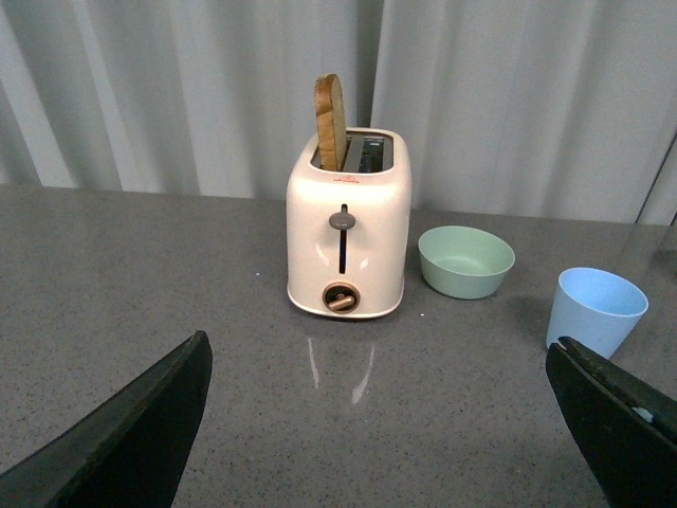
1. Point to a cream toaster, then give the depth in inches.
[346, 229], 15.0 inches
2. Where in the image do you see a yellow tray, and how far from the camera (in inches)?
This image doesn't seem to have a yellow tray in it.
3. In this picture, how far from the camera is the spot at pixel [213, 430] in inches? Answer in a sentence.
The camera sees the spot at pixel [213, 430] at a depth of 13.9 inches.
